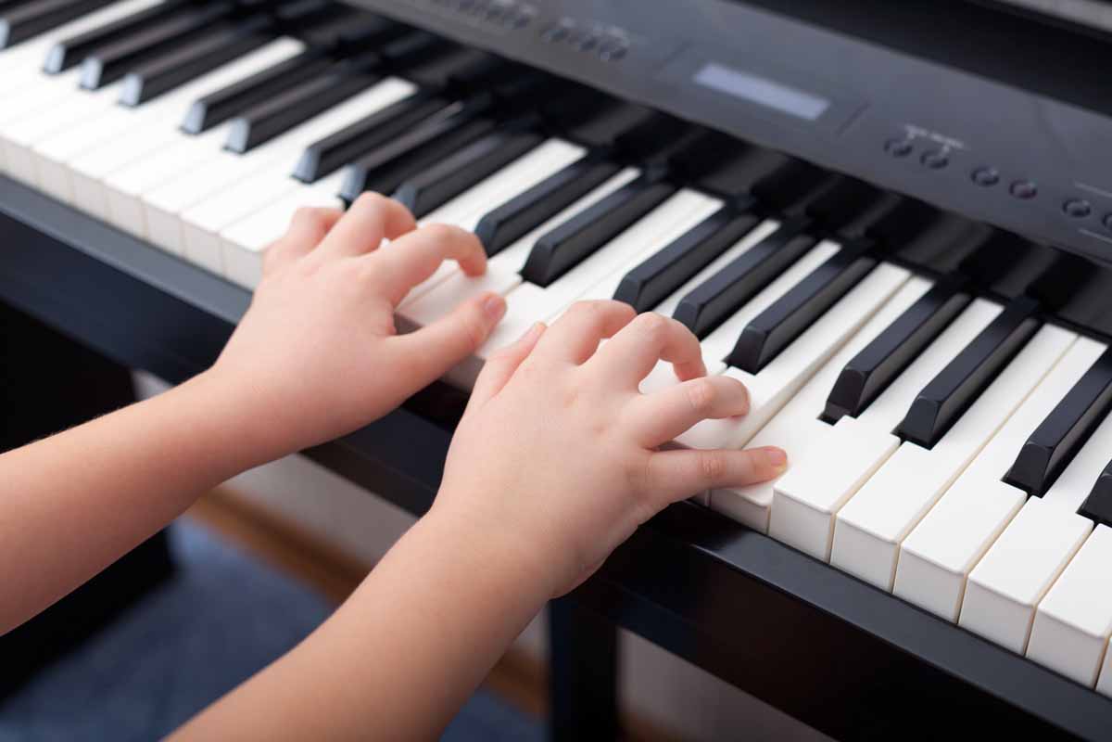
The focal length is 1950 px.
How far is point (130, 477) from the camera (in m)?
0.73
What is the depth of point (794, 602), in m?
0.67
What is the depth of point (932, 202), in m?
0.76
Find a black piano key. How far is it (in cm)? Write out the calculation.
Pixel: (418, 148)
Opposite edges: (340, 193), (490, 106)
Apparent size = √((490 − 340)² + (193 − 106)²) = 173 px
Real size ≈ 7.7 cm
Depth = focal length × real size / apparent size = 1950 × 7.7 / 173 = 86.8 cm
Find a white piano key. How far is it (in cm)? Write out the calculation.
Pixel: (255, 160)
Opposite edges: (145, 223), (408, 83)
Apparent size = √((408 − 145)² + (223 − 83)²) = 298 px
Real size ≈ 13.0 cm
Depth = focal length × real size / apparent size = 1950 × 13.0 / 298 = 85.1 cm
